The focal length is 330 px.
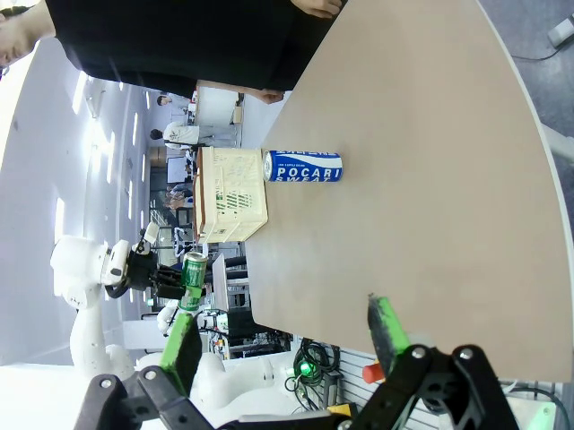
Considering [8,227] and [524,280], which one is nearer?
[524,280]

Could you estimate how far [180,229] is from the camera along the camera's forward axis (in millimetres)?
5522

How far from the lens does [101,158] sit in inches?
180.49

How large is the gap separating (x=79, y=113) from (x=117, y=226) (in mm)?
2143

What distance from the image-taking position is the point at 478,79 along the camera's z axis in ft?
0.939

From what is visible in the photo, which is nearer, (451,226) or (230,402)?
(451,226)

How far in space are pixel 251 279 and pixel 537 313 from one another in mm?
1074

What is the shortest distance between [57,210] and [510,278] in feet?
13.478

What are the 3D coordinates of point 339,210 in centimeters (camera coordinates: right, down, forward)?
(8.8, -2.1, 58.2)

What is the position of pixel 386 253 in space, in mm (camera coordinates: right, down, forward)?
(138, 45, 455)

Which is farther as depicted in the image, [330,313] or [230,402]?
[230,402]

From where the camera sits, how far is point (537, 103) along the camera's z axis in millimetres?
1021

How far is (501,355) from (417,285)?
150 mm

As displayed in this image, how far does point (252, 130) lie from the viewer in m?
5.066

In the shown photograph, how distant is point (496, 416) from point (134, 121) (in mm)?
6542

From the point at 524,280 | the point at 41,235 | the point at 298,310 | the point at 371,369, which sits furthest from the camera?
the point at 41,235

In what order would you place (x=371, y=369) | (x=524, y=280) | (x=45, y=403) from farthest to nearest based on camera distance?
(x=45, y=403) → (x=371, y=369) → (x=524, y=280)

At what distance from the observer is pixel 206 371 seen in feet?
3.098

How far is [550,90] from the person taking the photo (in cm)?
95.3

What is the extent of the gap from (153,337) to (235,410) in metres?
5.519

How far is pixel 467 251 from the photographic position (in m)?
0.318

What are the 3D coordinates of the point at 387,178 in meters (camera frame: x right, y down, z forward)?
(0.139, -0.063, 0.450)

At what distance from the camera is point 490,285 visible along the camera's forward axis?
288 millimetres
